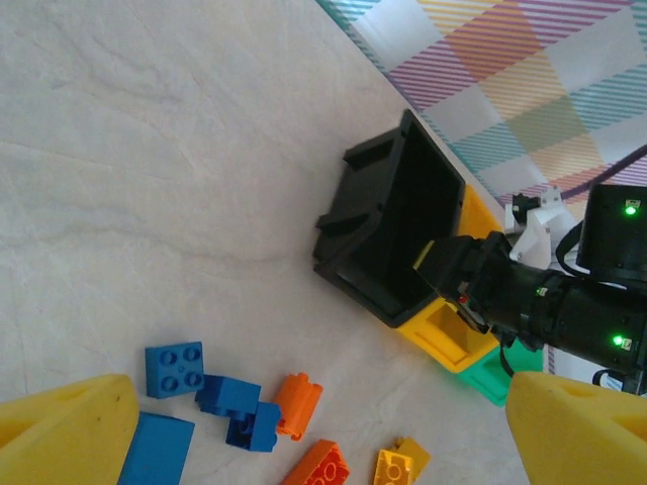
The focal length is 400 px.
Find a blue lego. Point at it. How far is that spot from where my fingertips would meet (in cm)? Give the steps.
Where the fingertips would meet: pixel (321, 393), depth ≈ 9.3 cm
Blue lego: pixel (174, 368), depth ≈ 25.1 cm
Ahead = object depth - fingertip depth = 25.1 - 9.3 = 15.8 cm
Right of the fingertips ≈ -9.2 cm
Down from the fingertips ≈ 4.4 cm
Total distance = sqrt(ahead^2 + right^2 + down^2) = sqrt(15.8^2 + (-9.2)^2 + 4.4^2) = 18.8 cm
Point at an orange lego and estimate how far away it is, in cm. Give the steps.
Location: (296, 404)
Opposite edges: (280, 434), (308, 375)
Size in the image = sqrt((308 - 280)^2 + (434 - 375)^2) = 65 px
Physical size ≈ 4.8 cm
Depth = focal length * physical size / size in the image = 400 * 4.8 / 65 = 29.5 cm
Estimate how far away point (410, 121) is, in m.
0.384
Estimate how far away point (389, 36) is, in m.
0.516
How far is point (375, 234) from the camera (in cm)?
43.9
